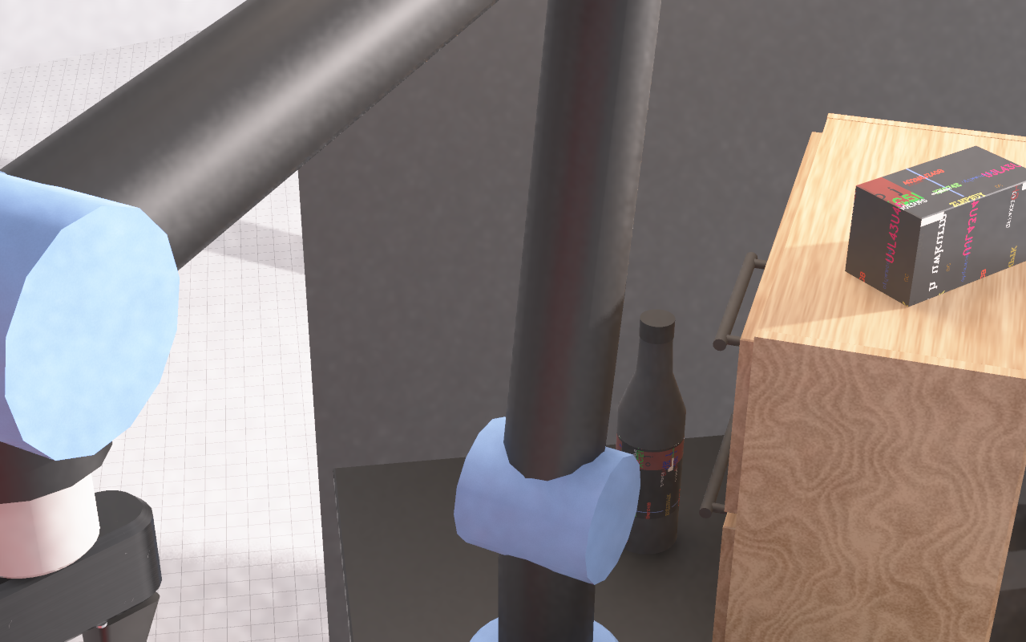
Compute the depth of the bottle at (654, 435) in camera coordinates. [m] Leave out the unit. 1.39
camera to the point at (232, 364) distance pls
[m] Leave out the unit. 3.02
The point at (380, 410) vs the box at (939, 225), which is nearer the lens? box at (939, 225)
